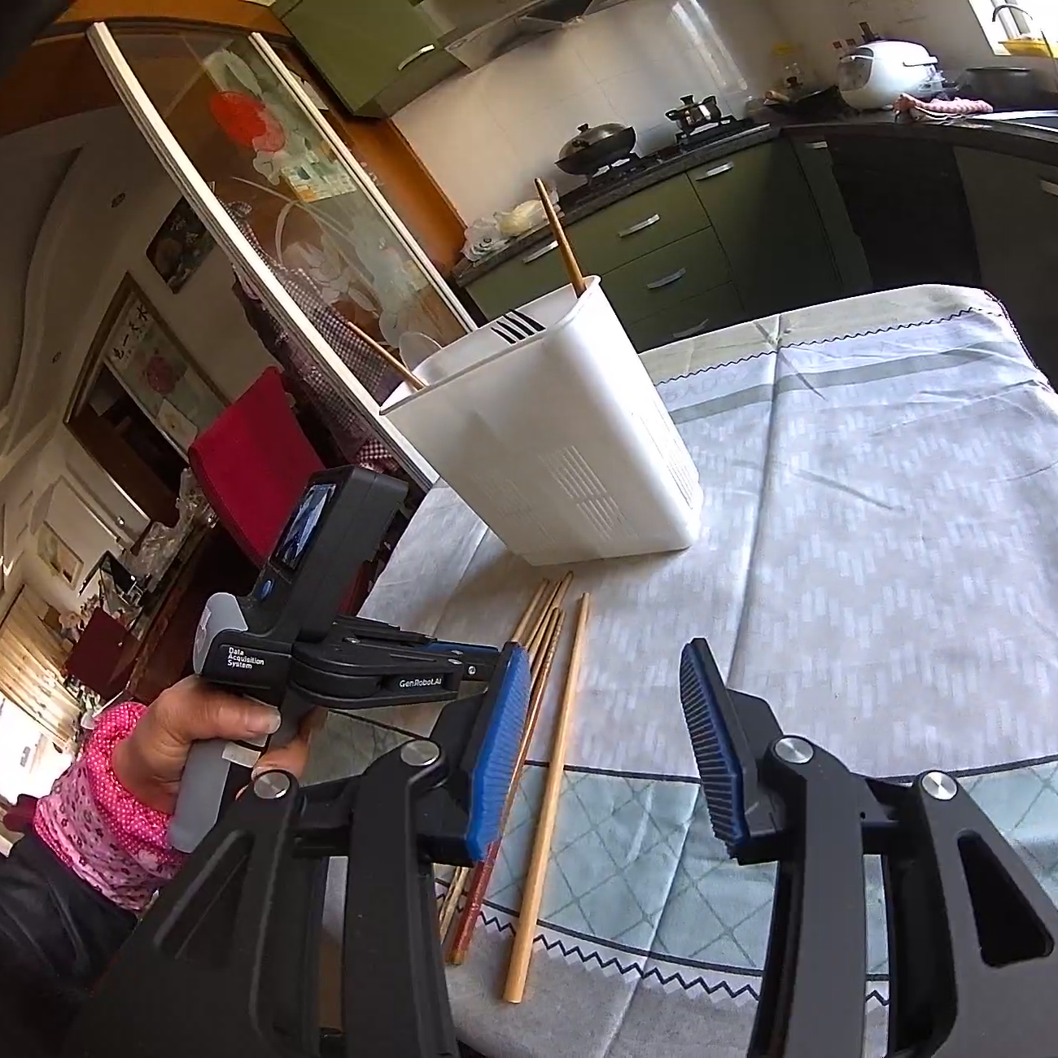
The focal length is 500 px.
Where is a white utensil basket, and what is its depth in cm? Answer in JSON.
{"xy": [554, 435], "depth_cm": 25.3}
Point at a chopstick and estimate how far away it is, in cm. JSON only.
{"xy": [531, 894], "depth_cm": 19.5}
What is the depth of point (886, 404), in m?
0.294
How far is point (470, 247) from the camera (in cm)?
169.7
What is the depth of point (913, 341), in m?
0.320
